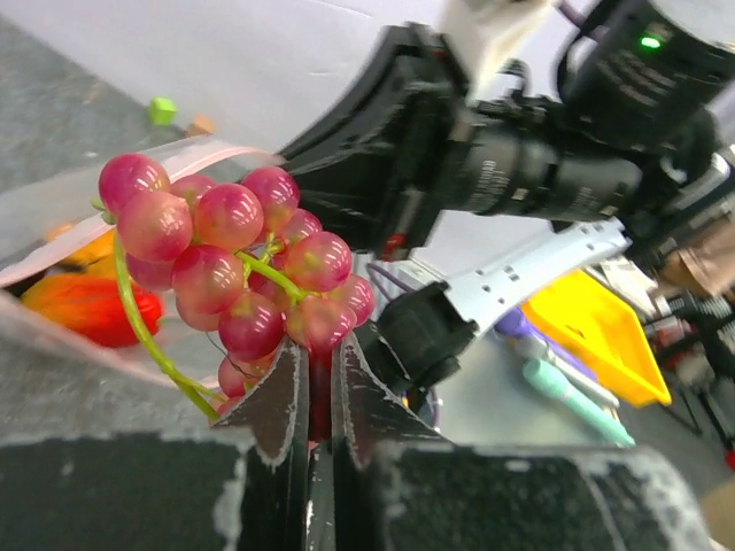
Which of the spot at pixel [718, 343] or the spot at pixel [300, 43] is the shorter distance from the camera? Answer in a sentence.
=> From the camera's viewpoint, the closer of the spot at pixel [718, 343] and the spot at pixel [300, 43] is the spot at pixel [300, 43].
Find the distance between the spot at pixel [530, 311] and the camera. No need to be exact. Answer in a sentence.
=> In camera coordinates, the spot at pixel [530, 311] has a depth of 0.85 m.
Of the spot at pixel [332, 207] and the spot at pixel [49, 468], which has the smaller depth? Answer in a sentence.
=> Weighing the spot at pixel [332, 207] against the spot at pixel [49, 468] for camera distance, the nearer is the spot at pixel [49, 468].
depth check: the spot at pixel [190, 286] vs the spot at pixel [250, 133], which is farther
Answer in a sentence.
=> When the spot at pixel [190, 286] and the spot at pixel [250, 133] are compared by camera distance, the farther is the spot at pixel [250, 133].
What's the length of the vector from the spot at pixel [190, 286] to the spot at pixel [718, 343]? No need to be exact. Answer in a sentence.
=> The distance separating the spot at pixel [190, 286] and the spot at pixel [718, 343] is roughly 4.03 m.
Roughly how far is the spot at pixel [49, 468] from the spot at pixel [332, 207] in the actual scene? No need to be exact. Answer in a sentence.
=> The straight-line distance between the spot at pixel [49, 468] and the spot at pixel [332, 207] is 0.22 m.
